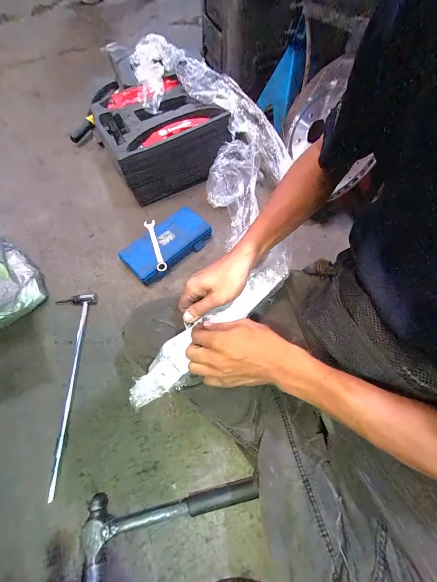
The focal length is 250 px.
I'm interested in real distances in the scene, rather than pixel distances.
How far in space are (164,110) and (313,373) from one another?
94.9 cm

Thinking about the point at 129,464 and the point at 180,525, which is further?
the point at 129,464

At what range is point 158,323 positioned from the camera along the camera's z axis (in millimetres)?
422

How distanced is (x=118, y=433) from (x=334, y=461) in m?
0.436

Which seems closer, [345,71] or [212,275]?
[212,275]

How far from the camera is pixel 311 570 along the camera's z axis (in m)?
0.291

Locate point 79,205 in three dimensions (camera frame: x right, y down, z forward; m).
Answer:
(-0.465, -0.285, 0.842)

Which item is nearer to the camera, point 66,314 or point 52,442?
point 52,442

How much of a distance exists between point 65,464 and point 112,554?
18.7 centimetres

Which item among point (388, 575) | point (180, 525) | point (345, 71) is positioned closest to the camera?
point (388, 575)

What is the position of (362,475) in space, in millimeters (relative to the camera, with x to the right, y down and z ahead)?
(194, 249, 340)

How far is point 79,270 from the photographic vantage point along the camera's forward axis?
29.94 inches

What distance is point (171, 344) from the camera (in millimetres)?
374

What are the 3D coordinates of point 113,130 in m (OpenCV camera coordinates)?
(-0.359, -0.550, 0.863)

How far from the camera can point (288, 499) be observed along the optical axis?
0.350m

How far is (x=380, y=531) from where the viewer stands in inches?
11.33

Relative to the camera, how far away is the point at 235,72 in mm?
1017

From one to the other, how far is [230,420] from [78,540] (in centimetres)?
37.2

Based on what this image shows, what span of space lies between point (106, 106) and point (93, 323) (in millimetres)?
779

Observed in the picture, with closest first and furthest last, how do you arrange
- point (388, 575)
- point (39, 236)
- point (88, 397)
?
point (388, 575) < point (88, 397) < point (39, 236)

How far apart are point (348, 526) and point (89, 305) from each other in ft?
2.269

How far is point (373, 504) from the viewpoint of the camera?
1.034 ft

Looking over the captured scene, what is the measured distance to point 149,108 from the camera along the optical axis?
0.850 meters
